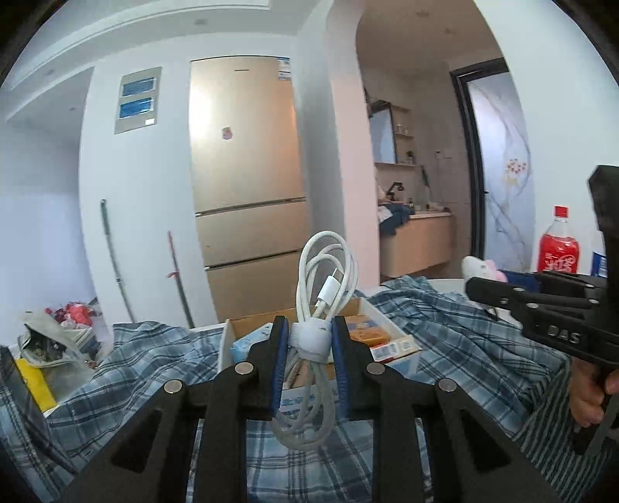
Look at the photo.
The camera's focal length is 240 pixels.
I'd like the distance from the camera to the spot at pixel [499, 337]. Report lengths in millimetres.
Around 253 mm.
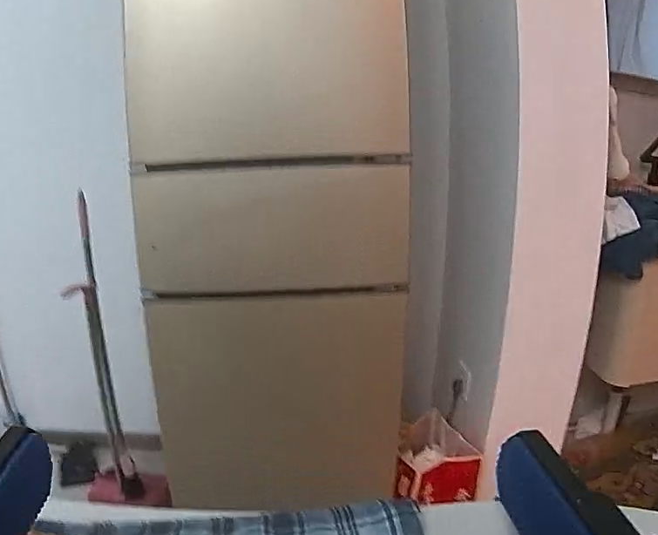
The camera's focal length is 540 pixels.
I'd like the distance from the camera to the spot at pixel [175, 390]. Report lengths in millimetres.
Around 1052 mm.
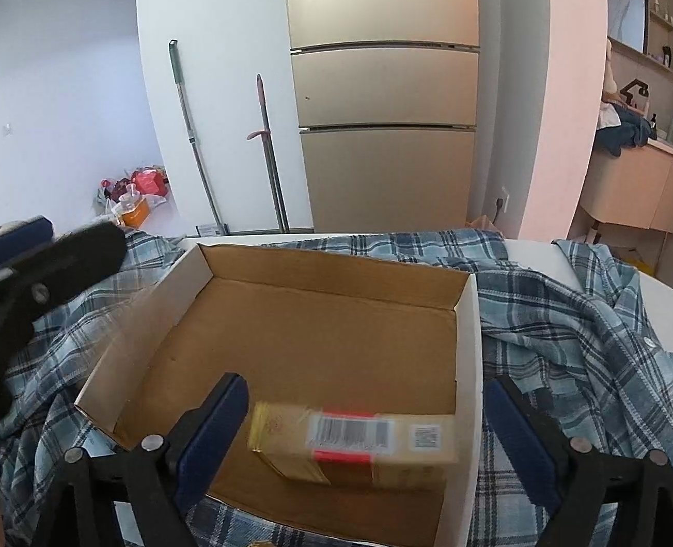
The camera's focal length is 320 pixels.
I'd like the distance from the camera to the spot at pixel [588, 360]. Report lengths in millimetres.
Around 160 mm.
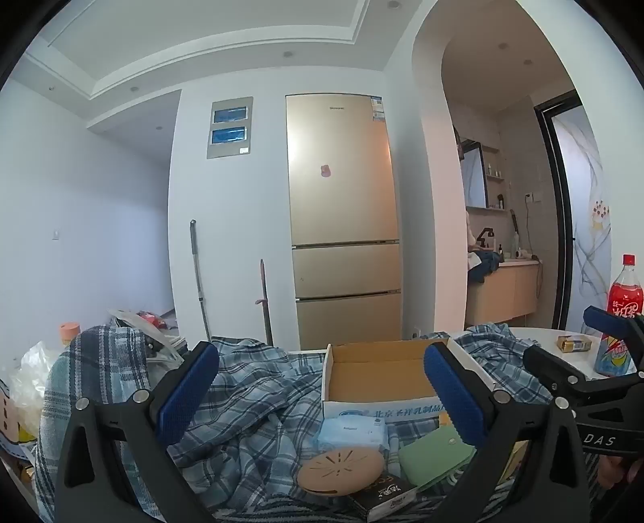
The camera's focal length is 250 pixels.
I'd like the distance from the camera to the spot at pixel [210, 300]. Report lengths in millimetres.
Around 1620 mm.
